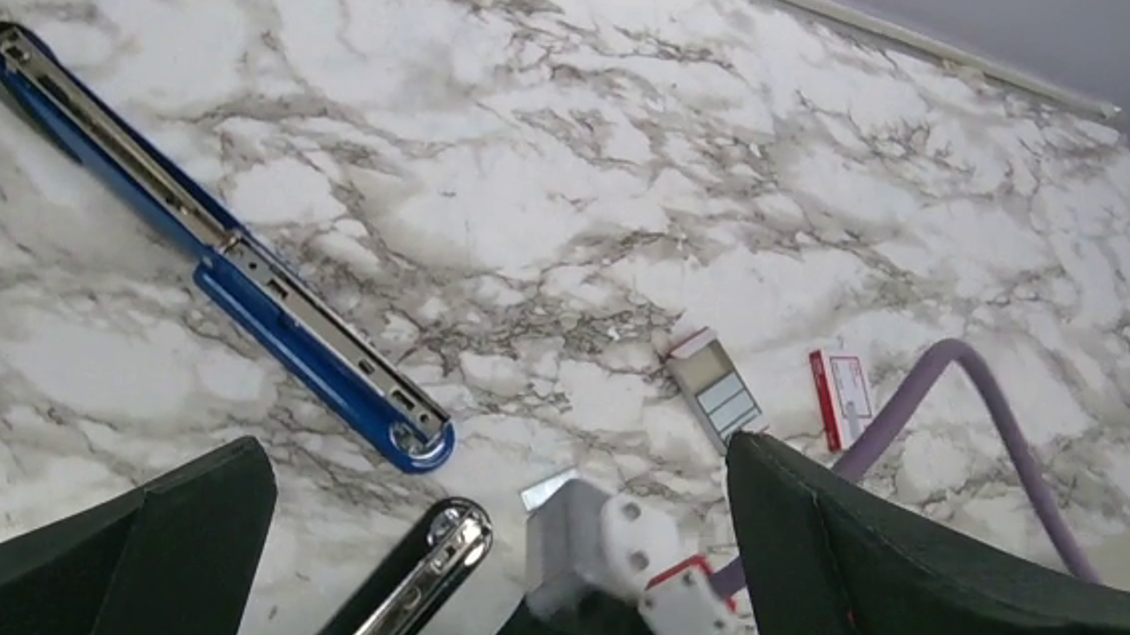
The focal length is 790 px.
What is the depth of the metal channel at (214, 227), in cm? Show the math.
True size: about 26.9 cm
Edges: (11, 30), (435, 441)
Apparent size = sqrt((435 - 11)^2 + (441 - 30)^2) = 591 px
Depth = focal length * true size / apparent size = 790 * 26.9 / 591 = 36.0 cm
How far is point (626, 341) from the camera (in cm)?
47.5
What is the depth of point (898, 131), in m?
0.655
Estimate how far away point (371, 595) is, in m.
0.353
